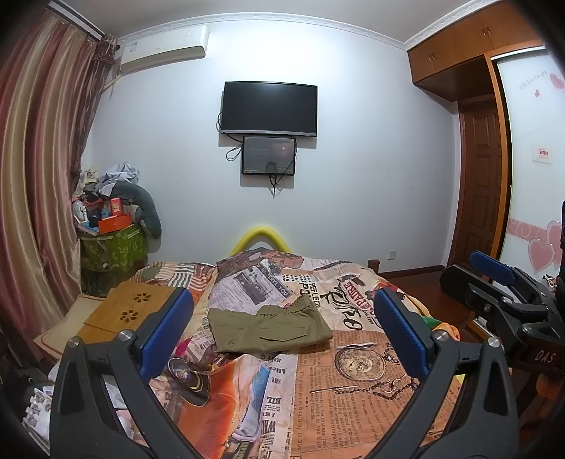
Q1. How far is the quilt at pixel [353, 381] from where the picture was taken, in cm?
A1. 36.1 cm

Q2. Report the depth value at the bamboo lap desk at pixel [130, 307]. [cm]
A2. 64.0 cm

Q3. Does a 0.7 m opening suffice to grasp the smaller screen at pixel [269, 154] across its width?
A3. yes

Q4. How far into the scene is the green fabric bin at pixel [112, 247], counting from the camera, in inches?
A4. 45.2 in

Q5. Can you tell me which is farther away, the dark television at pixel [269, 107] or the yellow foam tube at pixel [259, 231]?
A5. the yellow foam tube

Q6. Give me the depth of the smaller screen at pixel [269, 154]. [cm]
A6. 153.2 cm

